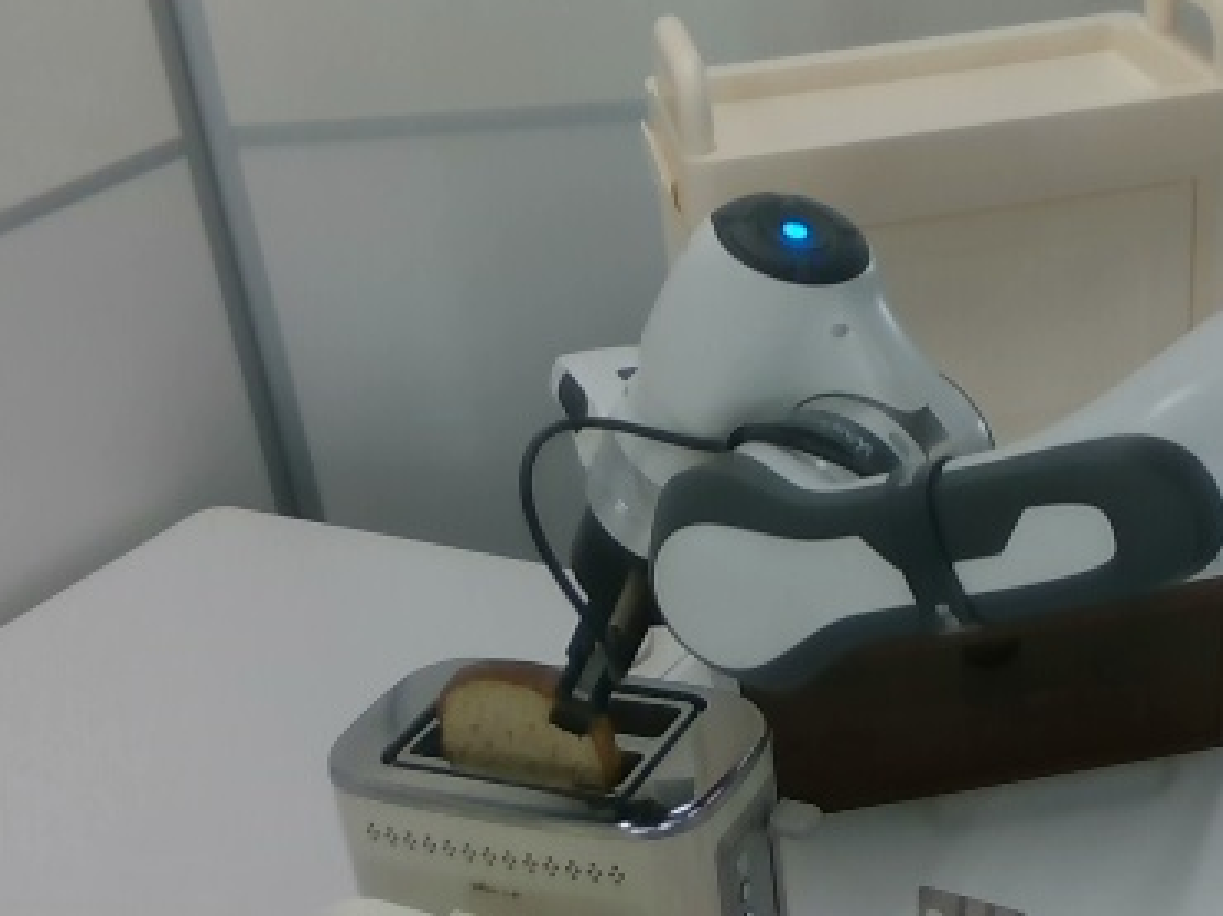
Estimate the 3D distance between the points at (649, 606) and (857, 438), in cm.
19.3
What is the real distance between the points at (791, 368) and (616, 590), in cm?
17.7
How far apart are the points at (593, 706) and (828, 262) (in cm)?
28.0
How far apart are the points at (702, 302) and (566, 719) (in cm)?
31.5
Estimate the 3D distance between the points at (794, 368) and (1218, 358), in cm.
21.6
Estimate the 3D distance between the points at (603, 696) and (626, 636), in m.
0.03
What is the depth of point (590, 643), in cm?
102.5
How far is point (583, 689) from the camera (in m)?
1.03
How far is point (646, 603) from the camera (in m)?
1.00
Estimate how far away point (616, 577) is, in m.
0.99
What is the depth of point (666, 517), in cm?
83.2
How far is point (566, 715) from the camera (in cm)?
110.9
